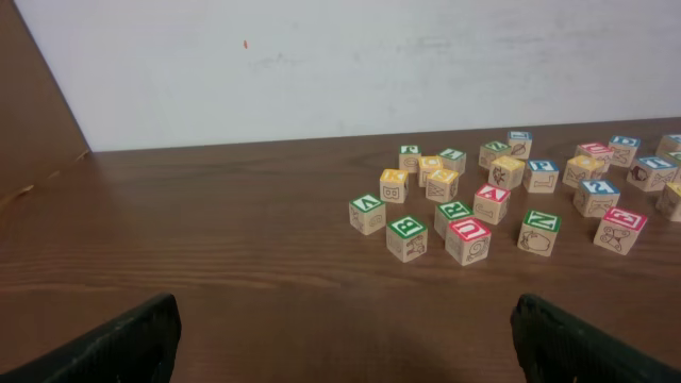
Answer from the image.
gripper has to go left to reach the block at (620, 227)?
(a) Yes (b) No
(b)
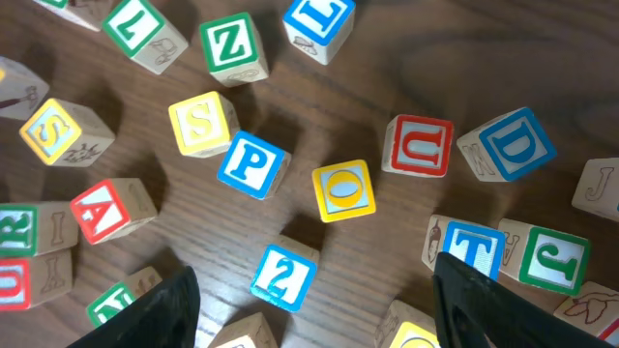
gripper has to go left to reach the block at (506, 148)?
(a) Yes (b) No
(b)
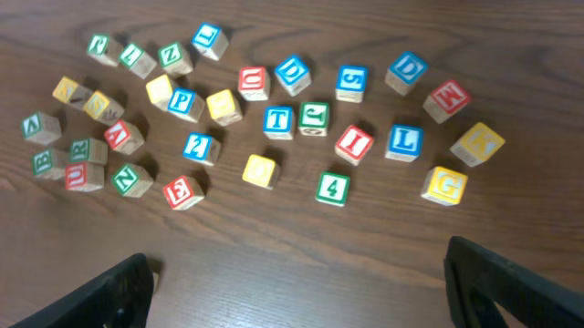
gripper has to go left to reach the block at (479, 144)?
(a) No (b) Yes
(a)
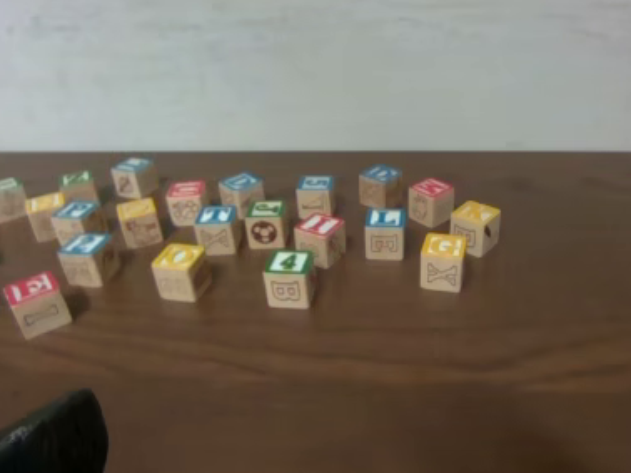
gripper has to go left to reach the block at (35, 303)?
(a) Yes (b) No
(a)
